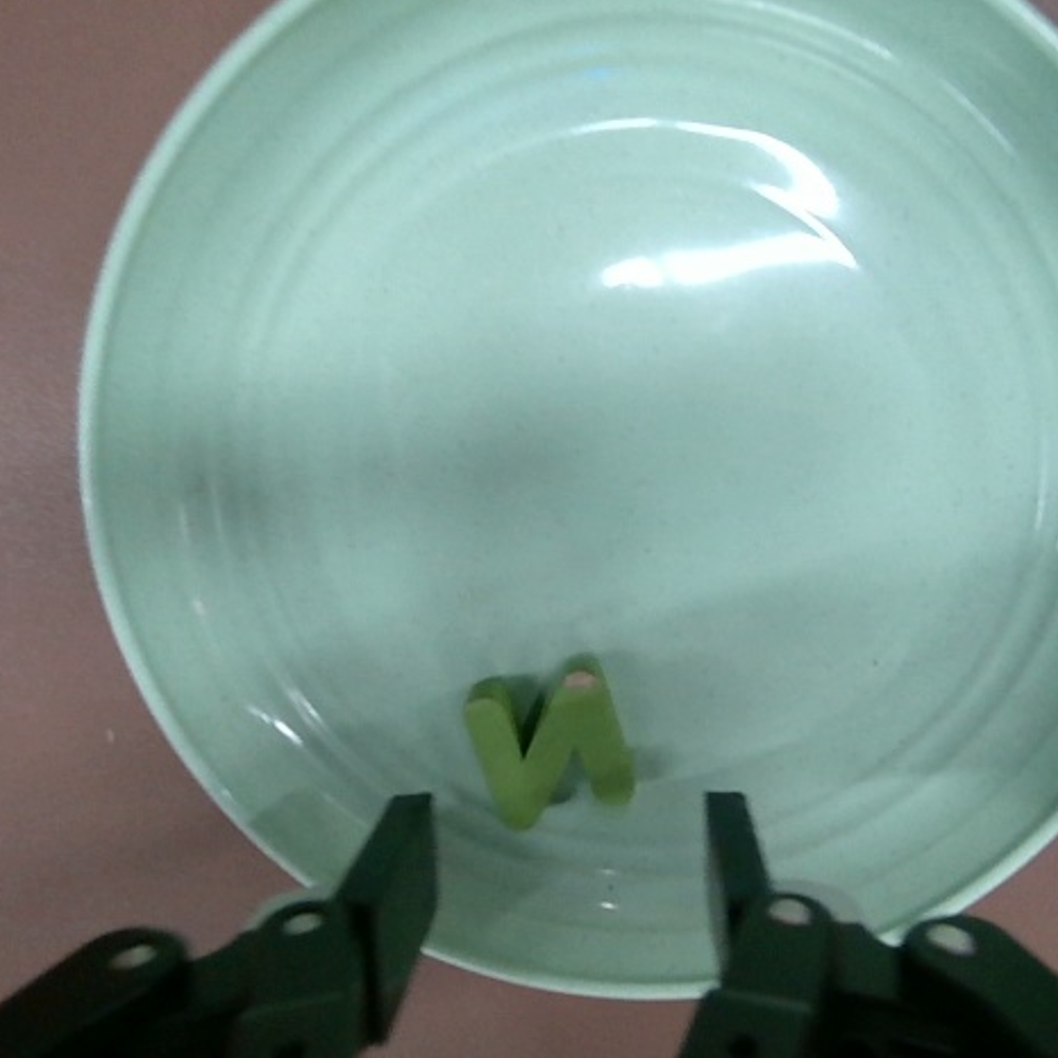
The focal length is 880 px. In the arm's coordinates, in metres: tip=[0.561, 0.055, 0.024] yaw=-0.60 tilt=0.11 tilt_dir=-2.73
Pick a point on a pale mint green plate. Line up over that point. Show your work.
Pale mint green plate: pixel (723, 330)
Going straight down, the gripper lands at: (578, 784)
Gap right in the image ≈ 0.029 m
Gap up in the image ≈ 0.092 m
Image right, in the arm's axes = (cos(yaw), sin(yaw)) = (cos(-0.60), sin(-0.60)) = (0.825, -0.565)
Image up, in the arm's axes = (-sin(yaw), cos(yaw)) = (0.565, 0.825)
Move = gap right × image right + gap up × image up = 0.029 × (0.825, -0.565) + 0.092 × (0.565, 0.825) = (0.076, 0.060) m
Target = tip + move = (0.561, 0.055) + (0.076, 0.060) = (0.637, 0.115) m
Distance to move = √(0.076² + 0.060²) = 0.097 m
Lined up before the move (within 0.02 m)? 0.097 ≥ 0.02, so no
